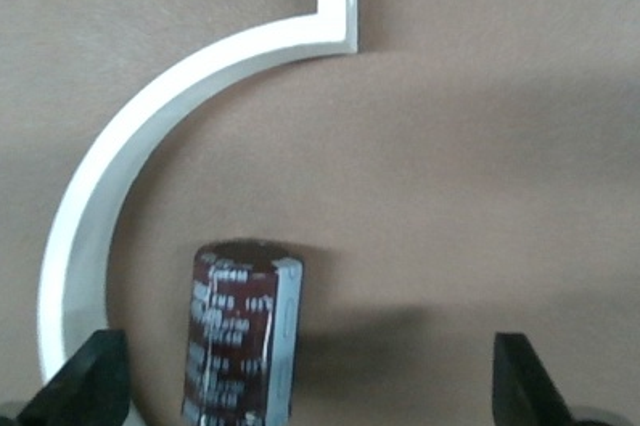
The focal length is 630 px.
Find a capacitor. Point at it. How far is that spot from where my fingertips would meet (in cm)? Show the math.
Where the fingertips would meet: at (310, 366), depth ~ 16.4 cm
Capacitor: at (245, 288), depth ~ 15.7 cm
Forward = object depth - fingertip depth = 15.7 - 16.4 = -0.7 cm
Right of the fingertips ~ -1.6 cm
Down from the fingertips ~ -2.3 cm
Straight-line distance = sqrt(forward**2 + right**2 + down**2) = sqrt((-0.7)**2 + (-1.6)**2 + (-2.3)**2) = 2.9 cm
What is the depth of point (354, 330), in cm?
18.7
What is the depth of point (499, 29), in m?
0.18
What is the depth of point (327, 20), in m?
0.15
